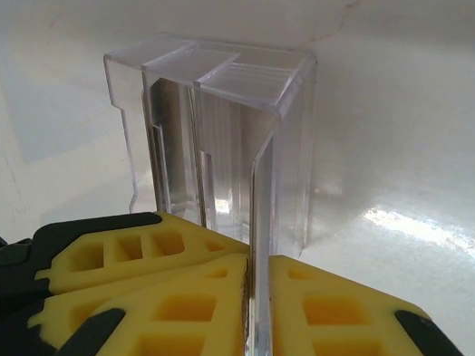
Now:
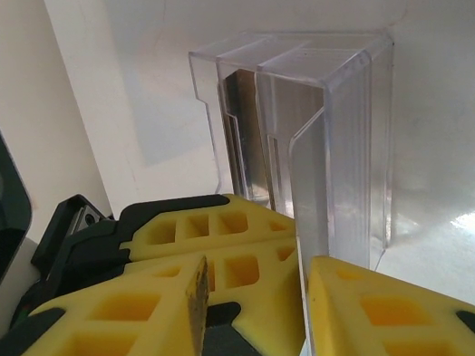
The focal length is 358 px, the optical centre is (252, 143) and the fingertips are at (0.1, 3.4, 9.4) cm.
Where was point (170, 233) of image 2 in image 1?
[96, 257]
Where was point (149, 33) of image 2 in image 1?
[40, 13]
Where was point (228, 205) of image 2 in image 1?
[161, 223]
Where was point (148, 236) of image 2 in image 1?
[70, 262]
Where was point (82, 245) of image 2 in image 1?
out of view
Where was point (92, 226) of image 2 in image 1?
out of view
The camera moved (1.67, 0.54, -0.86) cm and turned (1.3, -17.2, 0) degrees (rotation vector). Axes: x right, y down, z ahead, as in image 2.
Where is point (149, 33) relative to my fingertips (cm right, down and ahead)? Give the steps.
In image 1: (40, 13)
Lens distortion: small
Without the rotation = (40, 13) rotated by (-1.3, 17.2, 0) degrees = (167, 36)
Shift in x = 167 - 149 = 18 px
Pixels from centre = 167 - 252 = -85 px
Depth = (focal length × move right - pixels from centre × move ahead) / shift = (358 × 1.67 - (-85) × (-0.86)) / 18 = (597.86 - 73.1) / 18 = 524.76 / 18 = 29.2 cm
Right of the camera ≈ -8.5 cm
Down from the camera ≈ -9.1 cm
Offset = (right, down, depth) - fingertips = (-8.5, -9.1, 29.2) - (0.1, 3.4, 9.4) = (-8.6, -12.5, 19.8) cm
Between the fingers? no
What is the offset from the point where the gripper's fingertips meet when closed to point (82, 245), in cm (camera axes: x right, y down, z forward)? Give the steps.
In image 1: out of view, so can't triangulate
Depth by eye ≈ 11.7 cm
Right of the camera ≈ -5.7 cm
Down from the camera ≈ 3.4 cm
Offset = (right, down, depth) - fingertips = (-5.7, 3.4, 11.7) - (0.1, 3.4, 9.4) = (-5.8, 0.0, 2.3) cm
Between the fingers? no
